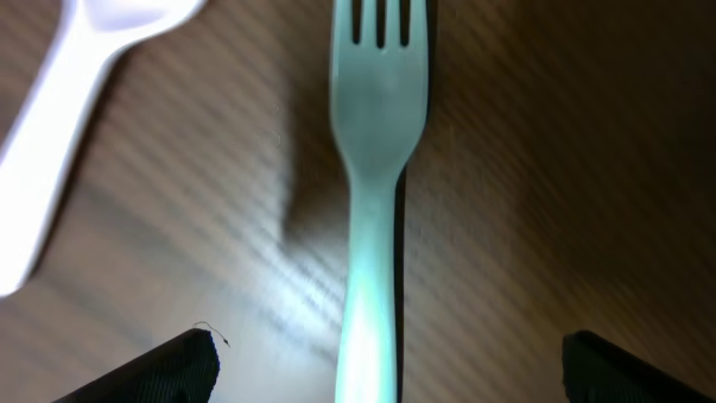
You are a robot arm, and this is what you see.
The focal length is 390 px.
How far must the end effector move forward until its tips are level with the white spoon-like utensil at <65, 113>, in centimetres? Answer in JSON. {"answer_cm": 4.1}
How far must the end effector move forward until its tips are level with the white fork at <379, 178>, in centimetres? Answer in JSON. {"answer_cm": 2.9}
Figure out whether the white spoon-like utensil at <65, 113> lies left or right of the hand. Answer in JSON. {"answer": "left"}
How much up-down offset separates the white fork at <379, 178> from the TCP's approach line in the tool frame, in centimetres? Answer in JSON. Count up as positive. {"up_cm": 3.4}
